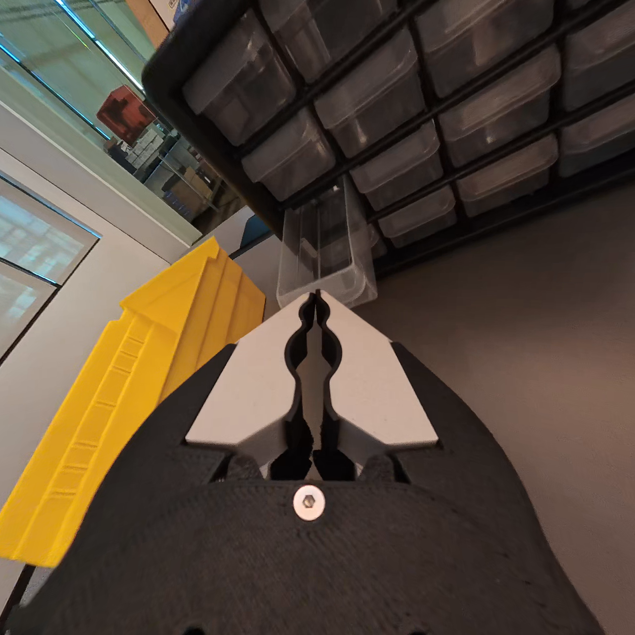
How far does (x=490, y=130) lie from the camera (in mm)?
163

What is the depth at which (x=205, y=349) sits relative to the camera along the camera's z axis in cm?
24.5

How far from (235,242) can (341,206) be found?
1.318ft

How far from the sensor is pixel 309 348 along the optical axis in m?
0.274

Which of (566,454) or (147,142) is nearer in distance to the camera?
(566,454)

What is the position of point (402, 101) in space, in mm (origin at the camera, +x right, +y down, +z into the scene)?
(48, -123, 152)

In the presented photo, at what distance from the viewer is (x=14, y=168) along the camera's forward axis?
2.344 metres

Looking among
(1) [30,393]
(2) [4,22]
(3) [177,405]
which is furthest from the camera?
(2) [4,22]

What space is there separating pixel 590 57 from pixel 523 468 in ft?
0.681

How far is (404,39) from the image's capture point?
0.422 feet

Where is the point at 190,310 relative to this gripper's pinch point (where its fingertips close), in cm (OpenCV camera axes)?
(-11.4, 0.8, 8.8)

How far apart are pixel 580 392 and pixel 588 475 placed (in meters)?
0.040

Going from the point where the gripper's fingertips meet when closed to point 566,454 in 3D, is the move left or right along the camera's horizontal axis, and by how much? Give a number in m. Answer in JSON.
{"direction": "right", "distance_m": 0.126}

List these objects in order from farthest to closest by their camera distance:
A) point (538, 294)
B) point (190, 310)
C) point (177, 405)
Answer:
1. point (190, 310)
2. point (538, 294)
3. point (177, 405)

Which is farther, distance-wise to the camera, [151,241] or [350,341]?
[151,241]

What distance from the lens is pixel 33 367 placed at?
2.007m

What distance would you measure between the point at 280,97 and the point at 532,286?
0.200 m

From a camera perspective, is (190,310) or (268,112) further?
(190,310)

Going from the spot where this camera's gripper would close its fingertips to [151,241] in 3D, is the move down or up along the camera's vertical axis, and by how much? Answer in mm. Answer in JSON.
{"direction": "up", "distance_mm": 866}

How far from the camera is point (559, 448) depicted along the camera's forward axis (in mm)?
136

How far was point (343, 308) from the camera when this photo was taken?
116 mm

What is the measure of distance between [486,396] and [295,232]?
0.552 feet

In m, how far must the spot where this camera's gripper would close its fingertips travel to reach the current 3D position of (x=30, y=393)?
2.811

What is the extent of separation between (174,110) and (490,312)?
0.234 meters

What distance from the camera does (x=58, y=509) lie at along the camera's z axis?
10.63 inches

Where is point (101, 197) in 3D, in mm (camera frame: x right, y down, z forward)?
(-2167, -1204, 2667)

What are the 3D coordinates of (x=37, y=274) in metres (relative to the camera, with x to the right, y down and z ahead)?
(-2.394, -0.369, 2.275)
